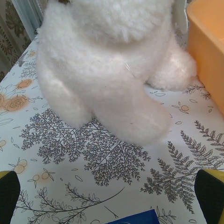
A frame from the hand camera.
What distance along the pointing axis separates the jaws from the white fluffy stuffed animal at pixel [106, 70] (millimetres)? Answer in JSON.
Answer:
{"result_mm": 55}
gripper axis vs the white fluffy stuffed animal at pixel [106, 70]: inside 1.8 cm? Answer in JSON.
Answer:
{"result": false}
